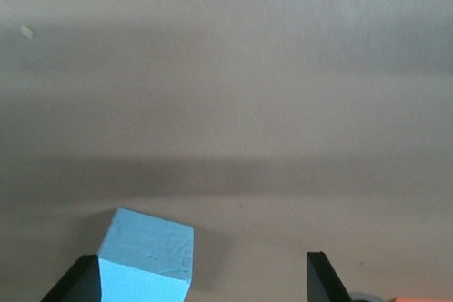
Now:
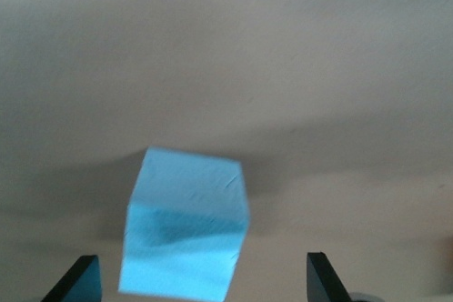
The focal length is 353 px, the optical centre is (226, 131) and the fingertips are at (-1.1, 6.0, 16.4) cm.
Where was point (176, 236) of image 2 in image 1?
[130, 289]
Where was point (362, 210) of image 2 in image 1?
[294, 277]
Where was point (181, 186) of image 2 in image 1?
[141, 246]
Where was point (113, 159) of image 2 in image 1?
[86, 215]
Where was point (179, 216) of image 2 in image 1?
[135, 272]
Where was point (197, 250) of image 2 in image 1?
out of view
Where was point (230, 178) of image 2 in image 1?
[183, 242]
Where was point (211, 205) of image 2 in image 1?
[163, 264]
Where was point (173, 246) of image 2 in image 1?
[126, 298]
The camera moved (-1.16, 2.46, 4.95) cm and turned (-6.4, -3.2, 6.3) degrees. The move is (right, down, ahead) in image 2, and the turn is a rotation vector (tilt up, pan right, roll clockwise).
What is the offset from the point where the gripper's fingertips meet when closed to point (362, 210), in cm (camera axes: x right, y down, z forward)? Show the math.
In image 1: (294, 277)
Lens distortion: small
Corrected for the turn = (294, 277) rotated by (6.4, 3.2, -6.3) degrees = (325, 225)
Disparity in x = 325 − 362 = -37 px
Pixels from centre = 325 − 226 = 99 px
Depth = (focal length × move right − pixels from centre × move ahead) / disparity = (353 × (-1.16) − 99 × 4.95) / (-37) = (-409.48 − 490.05) / (-37) = -899.53 / (-37) = 24.3 cm
Right of the camera = (x − centre x) × depth / focal length = (362 − 226) × 24.3 / 353 = 9.4 cm
Down from the camera = (y − centre y) × depth / focal length = (210 − 131) × 24.3 / 353 = 5.4 cm
Offset = (right, down, depth) − fingertips = (9.4, 5.4, 24.3) − (-1.1, 6.0, 16.4) = (10.5, -0.6, 7.9) cm
Between the fingers? no
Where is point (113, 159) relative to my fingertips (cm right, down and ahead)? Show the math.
In image 1: (86, 215)
Lens distortion: small
Corrected for the turn = (86, 215) rotated by (6.4, 3.2, -6.3) degrees = (119, 186)
Disparity in y = 186 − 159 = 27 px
Pixels from centre = 186 − 131 = 55 px
Depth = (focal length × move down − pixels from centre × move ahead) / disparity = (353 × 2.46 − 55 × 4.95) / 27 = (868.38 − 272.25) / 27 = 596.13 / 27 = 22.1 cm
Right of the camera = (x − centre x) × depth / focal length = (113 − 226) × 22.1 / 353 = -7.1 cm
Down from the camera = (y − centre y) × depth / focal length = (159 − 131) × 22.1 / 353 = 1.8 cm
Offset = (right, down, depth) − fingertips = (-7.1, 1.8, 22.1) − (-1.1, 6.0, 16.4) = (-6.0, -4.2, 5.7) cm
Between the fingers? no
